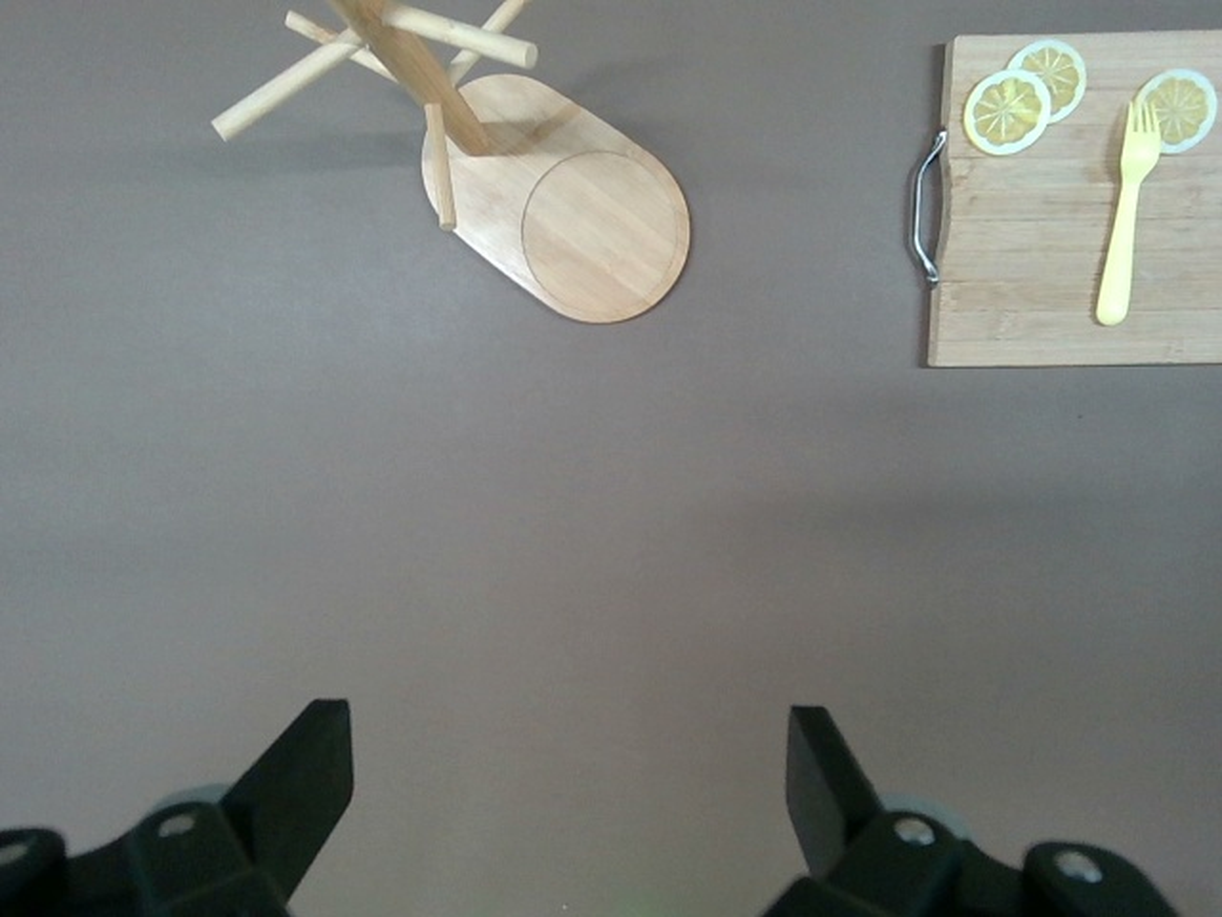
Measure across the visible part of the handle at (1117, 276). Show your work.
Real size ≈ 10.2 cm
Endpoints: (1108, 326), (1134, 187)
Size in pixels = √((1134 − 1108)² + (326 − 187)²) = 141 px
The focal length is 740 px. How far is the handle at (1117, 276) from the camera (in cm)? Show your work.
Distance from the camera = focal length × real size ÷ size in pixels = 740 × 10.2 ÷ 141 = 53.5 cm
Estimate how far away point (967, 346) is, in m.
0.571
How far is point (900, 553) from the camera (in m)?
0.618
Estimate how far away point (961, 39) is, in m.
0.533
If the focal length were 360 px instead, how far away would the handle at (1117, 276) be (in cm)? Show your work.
Distance from the camera = focal length × real size ÷ size in pixels = 360 × 10.2 ÷ 141 = 26.0 cm
